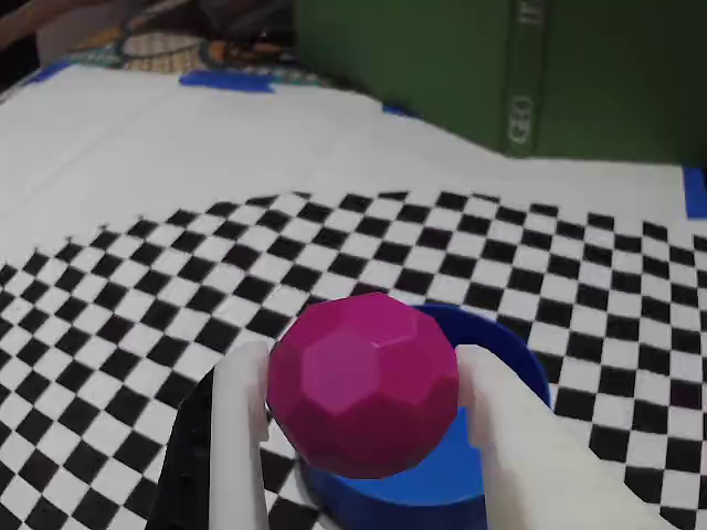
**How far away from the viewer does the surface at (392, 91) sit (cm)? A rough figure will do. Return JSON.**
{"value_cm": 50}

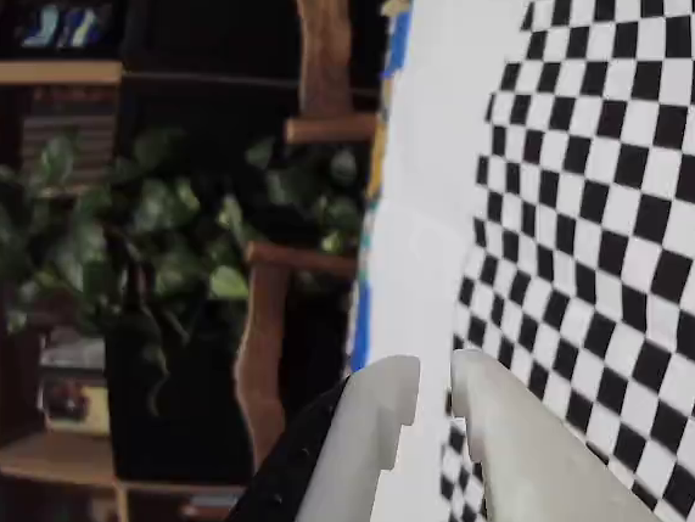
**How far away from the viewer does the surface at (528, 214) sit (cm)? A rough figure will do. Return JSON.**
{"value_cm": 35}

